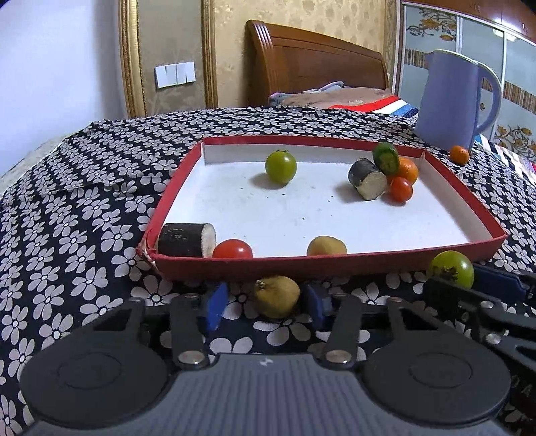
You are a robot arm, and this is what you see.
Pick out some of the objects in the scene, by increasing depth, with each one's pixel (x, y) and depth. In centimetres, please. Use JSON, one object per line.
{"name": "black cylindrical vegetable piece", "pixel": [175, 239], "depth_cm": 15.7}
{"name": "red cherry tomato", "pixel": [233, 248], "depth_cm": 16.5}
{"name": "red white shallow box", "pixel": [317, 225], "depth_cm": 21.9}
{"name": "green cucumber piece", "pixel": [386, 157], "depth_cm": 23.6}
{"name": "black cylindrical vegetable piece", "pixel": [370, 182], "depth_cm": 23.7}
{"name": "red cherry tomato", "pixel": [401, 191], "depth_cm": 24.0}
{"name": "small orange fruit", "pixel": [407, 170], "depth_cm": 25.1}
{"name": "small orange fruit", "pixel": [459, 155], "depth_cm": 36.5}
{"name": "blue plastic pitcher", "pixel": [449, 109], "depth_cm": 39.2}
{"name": "white light switch", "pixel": [165, 75], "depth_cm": 80.2}
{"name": "white light switch", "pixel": [180, 68], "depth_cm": 82.9}
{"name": "white light switch", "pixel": [190, 66], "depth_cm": 85.4}
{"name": "wooden bed headboard", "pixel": [285, 59], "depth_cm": 112.3}

